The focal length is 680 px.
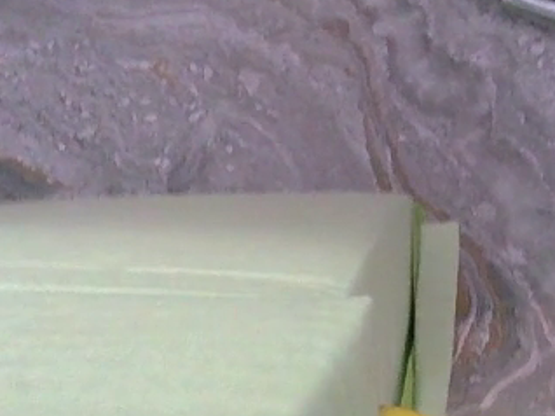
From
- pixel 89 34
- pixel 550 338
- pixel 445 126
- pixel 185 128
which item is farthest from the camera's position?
pixel 89 34

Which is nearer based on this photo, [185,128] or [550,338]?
[550,338]

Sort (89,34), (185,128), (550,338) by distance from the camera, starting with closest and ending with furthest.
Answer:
(550,338)
(185,128)
(89,34)

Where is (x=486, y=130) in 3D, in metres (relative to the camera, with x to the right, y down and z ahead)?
(0.062, -0.023, 0.196)

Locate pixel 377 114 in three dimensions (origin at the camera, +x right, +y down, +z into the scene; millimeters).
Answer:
(31, -29, 208)

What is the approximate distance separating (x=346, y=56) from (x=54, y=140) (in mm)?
101

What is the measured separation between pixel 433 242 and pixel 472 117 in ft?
0.142

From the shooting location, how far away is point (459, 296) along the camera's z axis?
0.579 ft

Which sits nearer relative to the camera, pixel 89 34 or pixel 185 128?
pixel 185 128

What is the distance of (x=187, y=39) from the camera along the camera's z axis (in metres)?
0.242

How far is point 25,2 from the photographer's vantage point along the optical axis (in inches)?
10.69

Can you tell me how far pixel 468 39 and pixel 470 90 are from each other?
20mm

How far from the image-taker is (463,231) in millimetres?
185

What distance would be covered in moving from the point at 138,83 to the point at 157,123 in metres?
0.020

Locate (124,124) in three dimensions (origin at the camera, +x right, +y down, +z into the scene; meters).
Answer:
(-0.050, -0.028, 0.233)

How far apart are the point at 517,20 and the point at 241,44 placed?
0.092 metres

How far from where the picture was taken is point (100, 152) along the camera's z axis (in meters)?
0.230

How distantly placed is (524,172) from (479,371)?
0.058 metres

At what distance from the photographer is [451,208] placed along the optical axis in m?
0.189

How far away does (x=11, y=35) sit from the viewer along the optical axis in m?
0.266

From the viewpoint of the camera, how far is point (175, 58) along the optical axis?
24.0cm

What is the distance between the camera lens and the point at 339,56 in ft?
0.728

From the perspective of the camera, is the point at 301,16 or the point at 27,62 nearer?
the point at 301,16
